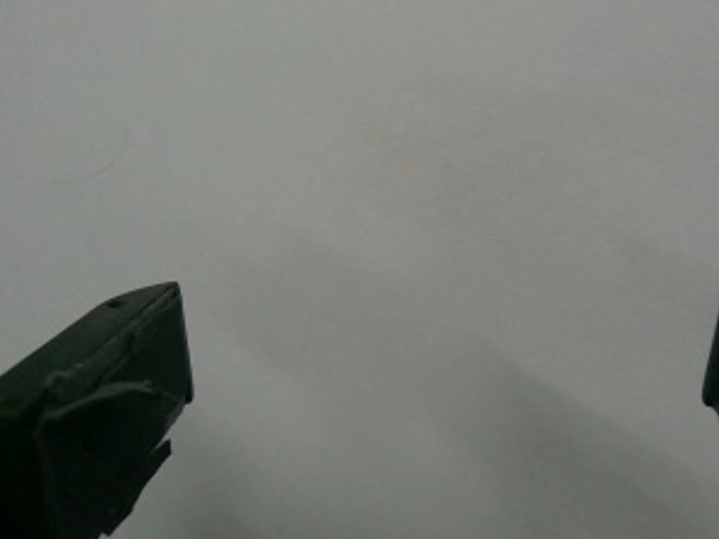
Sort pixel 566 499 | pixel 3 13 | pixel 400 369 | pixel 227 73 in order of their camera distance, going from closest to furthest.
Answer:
1. pixel 566 499
2. pixel 400 369
3. pixel 227 73
4. pixel 3 13

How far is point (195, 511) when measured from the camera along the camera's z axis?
0.144m

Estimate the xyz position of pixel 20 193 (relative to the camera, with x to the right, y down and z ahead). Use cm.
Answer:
(-12.4, -2.8, 20.0)

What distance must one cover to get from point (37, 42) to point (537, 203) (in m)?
0.219

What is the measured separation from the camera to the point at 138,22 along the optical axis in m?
0.226

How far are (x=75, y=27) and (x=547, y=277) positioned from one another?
220mm

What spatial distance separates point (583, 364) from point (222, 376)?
0.104 metres

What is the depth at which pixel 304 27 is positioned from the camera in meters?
0.209

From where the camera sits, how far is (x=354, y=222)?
0.558 ft

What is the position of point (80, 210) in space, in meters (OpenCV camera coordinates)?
(-0.098, -0.021, 0.192)

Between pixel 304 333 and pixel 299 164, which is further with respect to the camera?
pixel 299 164

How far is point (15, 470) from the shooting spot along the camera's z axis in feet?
0.186

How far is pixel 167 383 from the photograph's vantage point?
0.083 m

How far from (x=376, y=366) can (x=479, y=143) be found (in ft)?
0.269

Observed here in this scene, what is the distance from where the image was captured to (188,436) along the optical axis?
0.152 m

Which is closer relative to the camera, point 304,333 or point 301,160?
point 304,333

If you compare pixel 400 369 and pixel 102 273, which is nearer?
pixel 400 369

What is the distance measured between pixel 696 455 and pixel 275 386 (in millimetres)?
114

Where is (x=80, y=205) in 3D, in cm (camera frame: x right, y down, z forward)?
(-9.9, -2.3, 19.2)

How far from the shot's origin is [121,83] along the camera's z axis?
0.214 meters

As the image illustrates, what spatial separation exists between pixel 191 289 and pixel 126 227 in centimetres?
3.6

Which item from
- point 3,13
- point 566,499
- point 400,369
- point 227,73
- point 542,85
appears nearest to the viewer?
point 566,499

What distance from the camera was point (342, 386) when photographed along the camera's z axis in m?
0.150
